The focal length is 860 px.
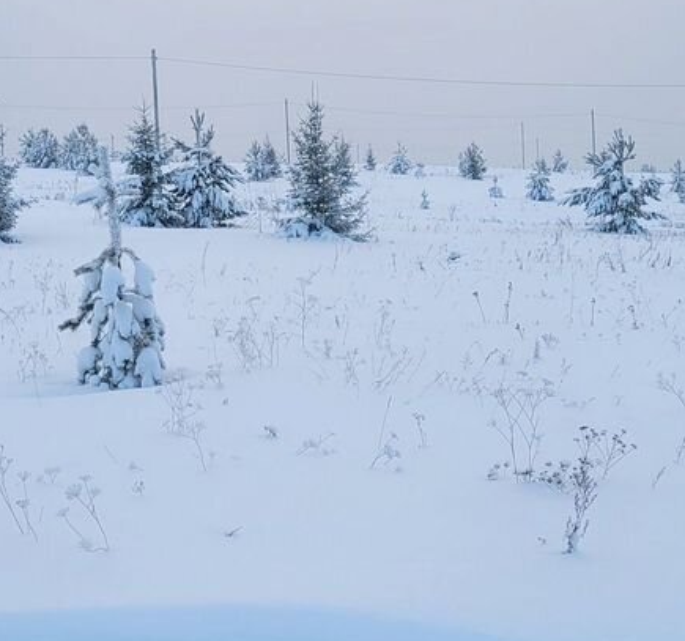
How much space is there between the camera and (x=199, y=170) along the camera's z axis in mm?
22599

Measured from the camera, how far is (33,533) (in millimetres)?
3837

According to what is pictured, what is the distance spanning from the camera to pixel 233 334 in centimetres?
857

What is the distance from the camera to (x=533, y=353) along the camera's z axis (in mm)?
8096

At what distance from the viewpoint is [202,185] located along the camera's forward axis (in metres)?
22.6

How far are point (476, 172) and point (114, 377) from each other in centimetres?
5026

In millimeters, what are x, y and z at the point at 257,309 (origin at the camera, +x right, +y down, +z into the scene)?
(-1045, -148, 10527)

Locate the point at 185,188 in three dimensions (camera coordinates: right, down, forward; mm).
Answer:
(-4238, -3545, 22676)

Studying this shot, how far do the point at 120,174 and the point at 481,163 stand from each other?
34257 millimetres

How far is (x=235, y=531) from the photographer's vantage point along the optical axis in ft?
13.2

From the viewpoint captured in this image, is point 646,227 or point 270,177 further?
point 270,177

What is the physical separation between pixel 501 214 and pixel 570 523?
30.0m

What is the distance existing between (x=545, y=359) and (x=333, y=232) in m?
12.7

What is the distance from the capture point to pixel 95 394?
6269 mm

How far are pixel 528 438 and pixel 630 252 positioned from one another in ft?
45.9

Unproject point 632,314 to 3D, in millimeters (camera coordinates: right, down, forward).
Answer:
(3287, -125, 10444)

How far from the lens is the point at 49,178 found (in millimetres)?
41289

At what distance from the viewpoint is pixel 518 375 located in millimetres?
7189

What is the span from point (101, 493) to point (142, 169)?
63.8 ft
